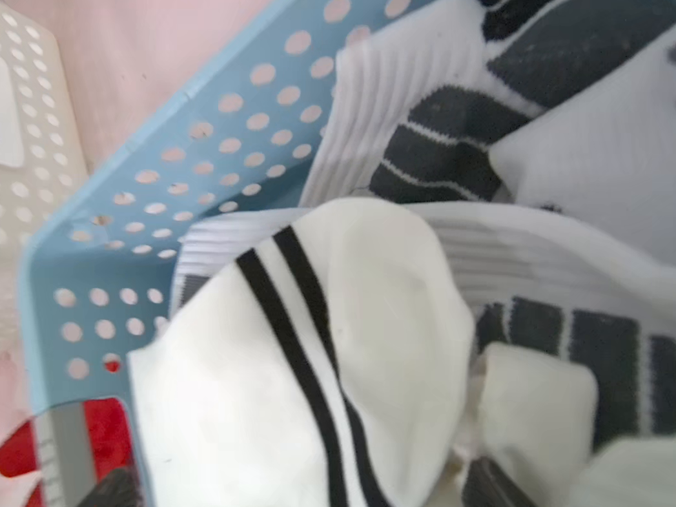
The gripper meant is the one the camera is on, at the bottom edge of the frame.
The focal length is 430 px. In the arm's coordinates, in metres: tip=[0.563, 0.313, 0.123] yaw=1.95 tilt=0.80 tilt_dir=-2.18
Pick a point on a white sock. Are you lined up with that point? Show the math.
White sock: at (305, 402)
Spot straight below the gripper: (323, 473)
Error right in the picture ≈ -0.006 m
Error up in the picture ≈ 0.015 m
Picture right, in the arm's axes = (cos(yaw), sin(yaw)) = (cos(1.95), sin(1.95)) = (-0.370, 0.929)
Picture up, in the arm's axes = (-sin(yaw), cos(yaw)) = (-0.929, -0.370)
Move = error right × picture right + error up × picture up = -0.006 × (-0.370, 0.929) + 0.015 × (-0.929, -0.370) = (-0.012, -0.011) m
Goal = tip + move = (0.563, 0.313) + (-0.012, -0.011) = (0.551, 0.302) m
Distance to move = √((-0.012)² + (-0.011)²) = 0.016 m
Lined up (within 0.02 m)? 0.016 < 0.02, so yes
